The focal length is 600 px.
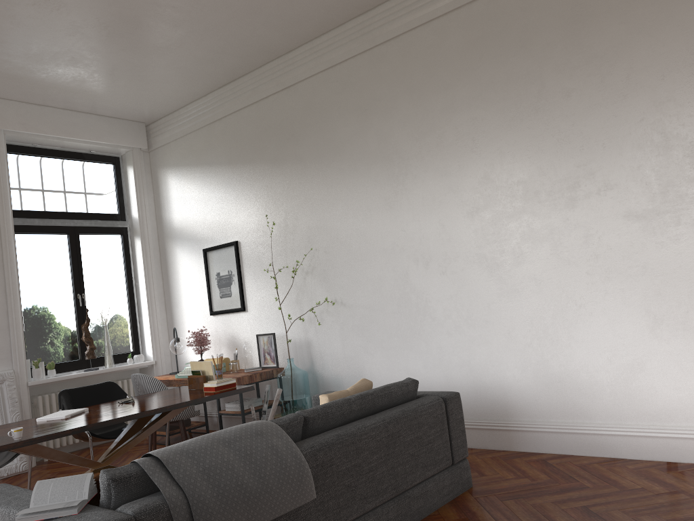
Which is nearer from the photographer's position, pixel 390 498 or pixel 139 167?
pixel 390 498

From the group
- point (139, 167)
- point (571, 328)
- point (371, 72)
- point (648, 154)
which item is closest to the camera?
point (648, 154)

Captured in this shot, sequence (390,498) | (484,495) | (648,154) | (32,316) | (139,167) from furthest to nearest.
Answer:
(139,167) > (32,316) > (648,154) > (484,495) > (390,498)

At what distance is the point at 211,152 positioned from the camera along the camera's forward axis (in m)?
7.18

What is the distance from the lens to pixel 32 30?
17.1 ft

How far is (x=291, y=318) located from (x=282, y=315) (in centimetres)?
15

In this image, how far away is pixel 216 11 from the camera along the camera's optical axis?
526 centimetres

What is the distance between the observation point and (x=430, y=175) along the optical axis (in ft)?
17.2

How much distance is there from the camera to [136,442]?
4.55m

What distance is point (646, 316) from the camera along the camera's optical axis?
416 centimetres

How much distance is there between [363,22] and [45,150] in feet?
13.8

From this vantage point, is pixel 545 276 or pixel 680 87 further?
pixel 545 276

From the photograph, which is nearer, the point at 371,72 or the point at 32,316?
the point at 371,72

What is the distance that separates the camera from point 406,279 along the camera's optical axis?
5442 millimetres

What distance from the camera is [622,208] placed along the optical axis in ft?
13.9

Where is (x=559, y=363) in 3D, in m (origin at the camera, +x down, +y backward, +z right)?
(0.69, -4.57, 1.62)

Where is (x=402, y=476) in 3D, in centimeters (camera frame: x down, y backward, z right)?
(118, -350, 32)

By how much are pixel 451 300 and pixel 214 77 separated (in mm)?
3704

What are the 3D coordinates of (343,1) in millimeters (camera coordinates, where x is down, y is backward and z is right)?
(-2419, -5350, -27)

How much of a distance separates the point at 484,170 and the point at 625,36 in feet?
4.45

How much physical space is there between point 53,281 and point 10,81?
228cm

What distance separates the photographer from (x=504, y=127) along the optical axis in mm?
4782

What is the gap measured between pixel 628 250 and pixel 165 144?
5.79 m
